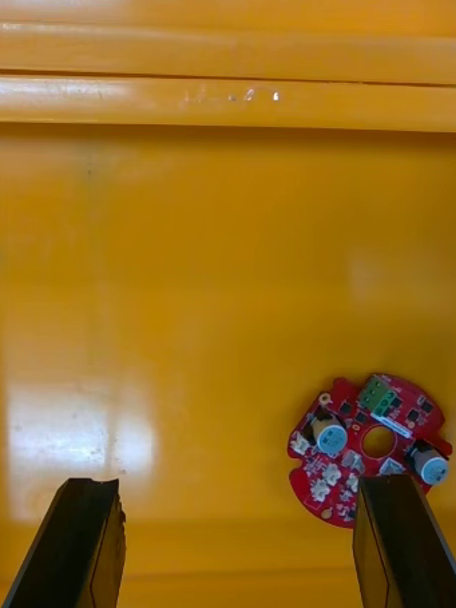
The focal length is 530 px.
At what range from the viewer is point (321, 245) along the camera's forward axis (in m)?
0.256

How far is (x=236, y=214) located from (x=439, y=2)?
13.1 cm

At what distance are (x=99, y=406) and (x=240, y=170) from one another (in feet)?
0.477

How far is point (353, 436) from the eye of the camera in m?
0.290

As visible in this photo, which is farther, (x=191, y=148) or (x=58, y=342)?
(x=58, y=342)

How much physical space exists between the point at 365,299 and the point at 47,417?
179 millimetres

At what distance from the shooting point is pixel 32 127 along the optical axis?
0.229 metres

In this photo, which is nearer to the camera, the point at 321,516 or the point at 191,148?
the point at 191,148

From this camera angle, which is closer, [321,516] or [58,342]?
[58,342]

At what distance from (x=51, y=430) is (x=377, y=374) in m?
0.177

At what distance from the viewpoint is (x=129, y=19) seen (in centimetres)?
21.3

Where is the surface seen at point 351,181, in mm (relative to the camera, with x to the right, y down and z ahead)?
(59, -59, 244)

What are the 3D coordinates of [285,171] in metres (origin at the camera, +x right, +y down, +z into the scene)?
(0.027, -0.062, 0.241)

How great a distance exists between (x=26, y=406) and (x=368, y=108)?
22.6 centimetres

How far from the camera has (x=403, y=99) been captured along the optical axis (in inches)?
6.79

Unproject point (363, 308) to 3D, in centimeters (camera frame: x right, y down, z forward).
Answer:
(7.0, 0.2, 27.1)

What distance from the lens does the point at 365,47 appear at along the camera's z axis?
16.6cm

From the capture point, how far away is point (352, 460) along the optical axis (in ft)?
0.962

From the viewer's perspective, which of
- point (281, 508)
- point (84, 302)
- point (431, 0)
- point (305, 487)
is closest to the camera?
point (431, 0)

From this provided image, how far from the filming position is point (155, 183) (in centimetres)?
24.1

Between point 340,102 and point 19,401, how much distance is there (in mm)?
220

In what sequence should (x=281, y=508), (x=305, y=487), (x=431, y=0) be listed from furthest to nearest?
(x=281, y=508) → (x=305, y=487) → (x=431, y=0)

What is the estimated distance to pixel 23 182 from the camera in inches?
9.39
